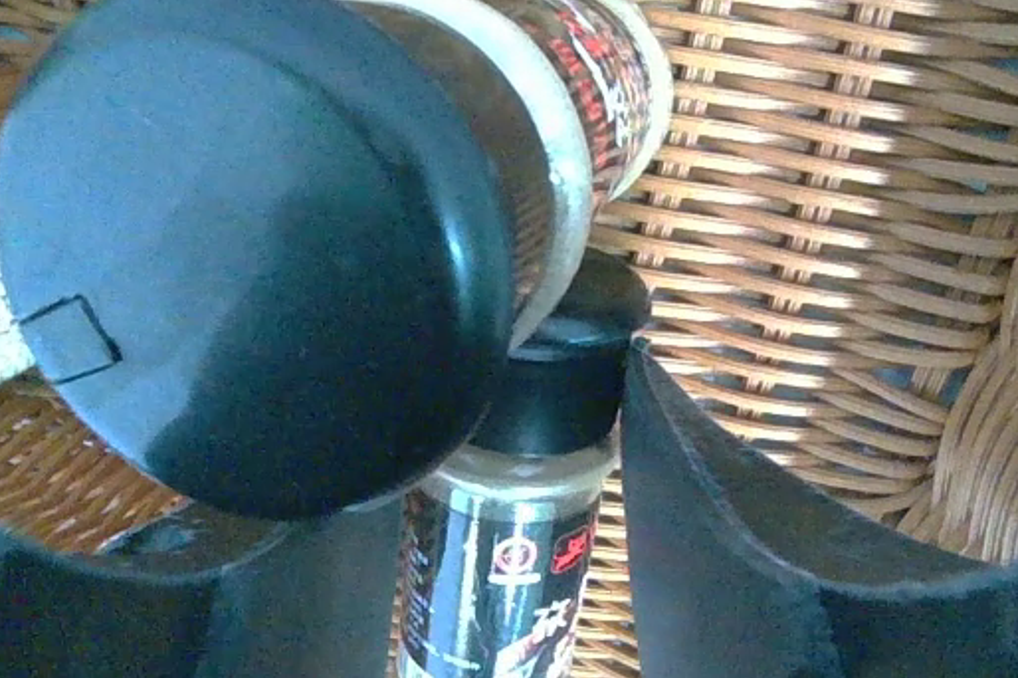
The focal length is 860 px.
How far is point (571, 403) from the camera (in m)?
0.120
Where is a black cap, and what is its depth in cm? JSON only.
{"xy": [258, 250], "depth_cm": 5.6}
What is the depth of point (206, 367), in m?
0.061
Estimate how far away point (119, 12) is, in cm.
5.4
